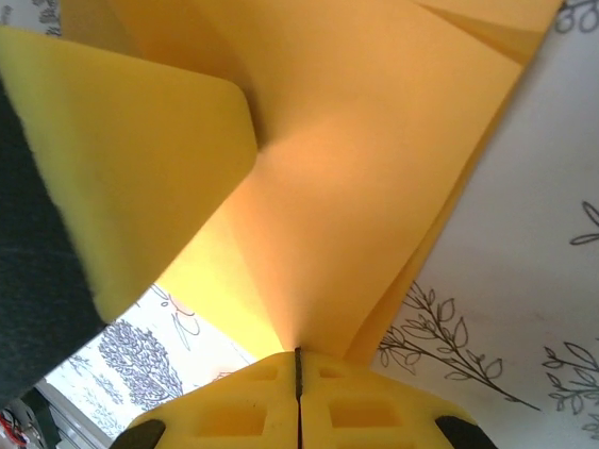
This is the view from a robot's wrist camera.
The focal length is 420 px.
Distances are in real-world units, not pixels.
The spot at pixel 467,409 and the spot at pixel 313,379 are 0.03 m apart.
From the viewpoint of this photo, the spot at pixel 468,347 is 0.07 m away.
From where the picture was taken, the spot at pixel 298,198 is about 0.08 m away.
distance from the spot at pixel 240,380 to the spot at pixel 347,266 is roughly 0.03 m
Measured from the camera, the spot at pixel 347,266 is 0.08 m away.
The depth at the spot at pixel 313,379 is 0.08 m.
